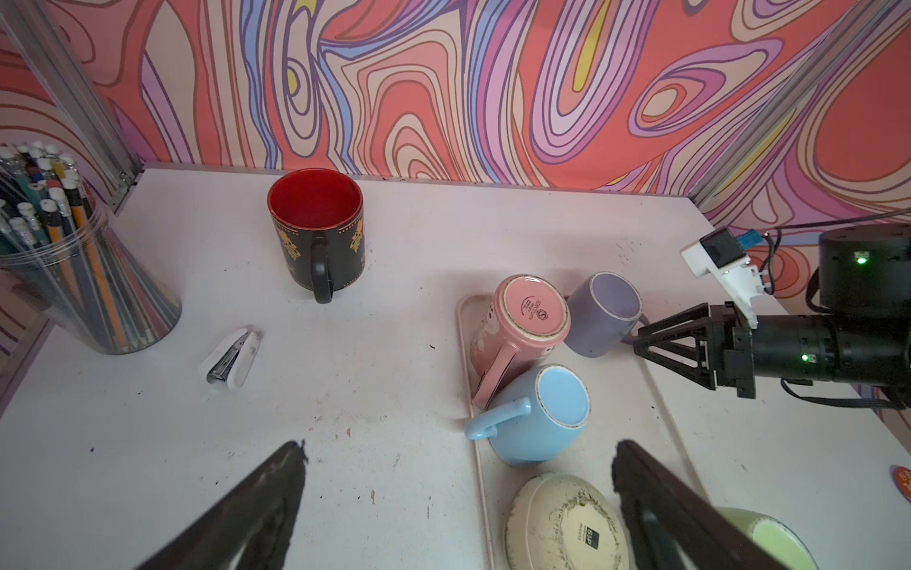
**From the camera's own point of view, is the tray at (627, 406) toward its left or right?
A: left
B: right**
B

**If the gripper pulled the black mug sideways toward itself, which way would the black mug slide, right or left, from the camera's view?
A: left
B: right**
B

